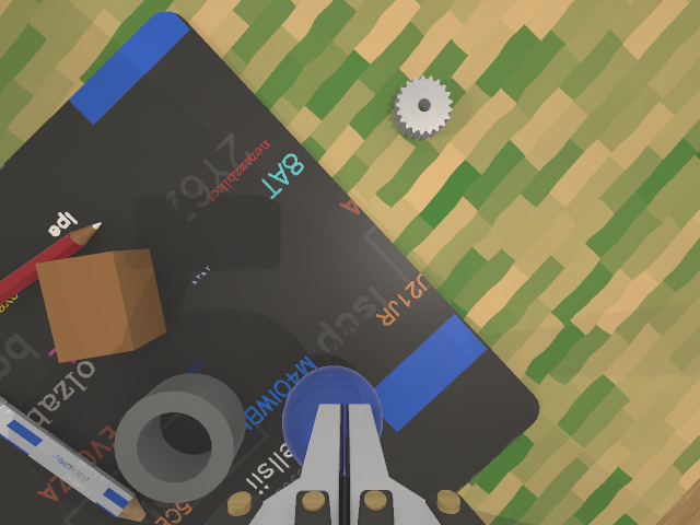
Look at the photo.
Determine if the end effector, advanced 6 centimeters along its pointing direction, would still be short of the block at (101, 303). Write 1 for yes and 0 for no. 0
Is my hand nearer to the gear at (428, 102) or to the roll of tape at (163, 461)? The answer is the roll of tape.
left or right for the surface at (38, 44) I'm going with left.
How far laterally do the gripper fingers have to travel to be aligned with the pencil at (53, 253)? Give it in centimeters. 12.8 centimeters to the left.
